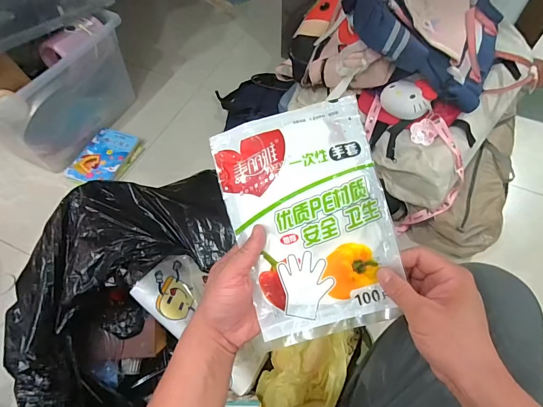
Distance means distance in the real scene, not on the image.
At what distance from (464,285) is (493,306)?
0.632ft

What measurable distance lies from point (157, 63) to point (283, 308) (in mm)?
1363

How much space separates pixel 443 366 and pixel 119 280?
1.780 feet

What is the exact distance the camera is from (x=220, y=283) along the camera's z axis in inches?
12.67

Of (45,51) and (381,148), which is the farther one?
(45,51)

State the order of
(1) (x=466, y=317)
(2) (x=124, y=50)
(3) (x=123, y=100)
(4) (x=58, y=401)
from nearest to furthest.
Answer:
(1) (x=466, y=317)
(4) (x=58, y=401)
(3) (x=123, y=100)
(2) (x=124, y=50)

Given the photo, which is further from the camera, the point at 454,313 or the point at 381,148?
the point at 381,148

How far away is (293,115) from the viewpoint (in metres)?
0.349

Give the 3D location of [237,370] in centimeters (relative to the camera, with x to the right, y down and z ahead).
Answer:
(-7.2, 35.6, 73.1)

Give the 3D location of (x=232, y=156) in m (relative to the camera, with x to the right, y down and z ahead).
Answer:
(-0.039, -0.048, 0.351)

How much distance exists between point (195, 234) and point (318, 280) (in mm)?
428

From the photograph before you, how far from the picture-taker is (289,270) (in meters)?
0.352

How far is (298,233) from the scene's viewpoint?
343 mm

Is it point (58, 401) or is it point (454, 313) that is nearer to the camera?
point (454, 313)

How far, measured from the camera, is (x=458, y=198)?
35.29 inches

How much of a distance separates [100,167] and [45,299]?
0.547 meters

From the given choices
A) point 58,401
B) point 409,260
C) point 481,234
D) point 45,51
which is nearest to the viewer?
point 409,260

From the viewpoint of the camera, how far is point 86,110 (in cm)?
110.6

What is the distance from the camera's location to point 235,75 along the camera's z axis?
4.586 ft

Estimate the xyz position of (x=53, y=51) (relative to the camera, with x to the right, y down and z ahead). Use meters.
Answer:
(-0.631, -0.440, 0.995)

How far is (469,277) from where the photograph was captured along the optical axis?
0.311 m

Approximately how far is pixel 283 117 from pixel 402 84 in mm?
664

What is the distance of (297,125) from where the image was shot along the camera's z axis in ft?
1.139
